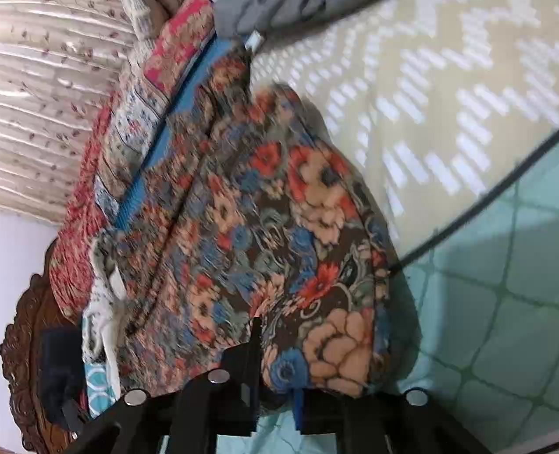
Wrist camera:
[request] Please give distance of pixel (291, 44) from pixel (98, 270). In inches, please. Answer in a sentence.
[reply] As the crow flies, pixel (291, 44) to pixel (98, 270) is 22.4 in.
[request] How far away does pixel (287, 62) sit from the point where this was shot, in inches? Answer in a sentence.
[reply] Pixel (287, 62) sits 7.4 in from the camera.
[request] Which object has the greater depth, pixel (219, 255) or pixel (456, 180)? Answer in a sentence.
[reply] Of the pair pixel (219, 255) and pixel (456, 180), the one farther out is pixel (219, 255).
[request] Looking at this photo, what's the depth of pixel (98, 270), in inches? Answer in a sentence.
[reply] Looking through the camera, pixel (98, 270) is about 19.5 in away.
[request] For the log: distance between pixel (456, 180) and pixel (287, 62), in inches? Answer in a sentence.
[reply] Measured point to point, pixel (456, 180) and pixel (287, 62) are 6.7 in apart.
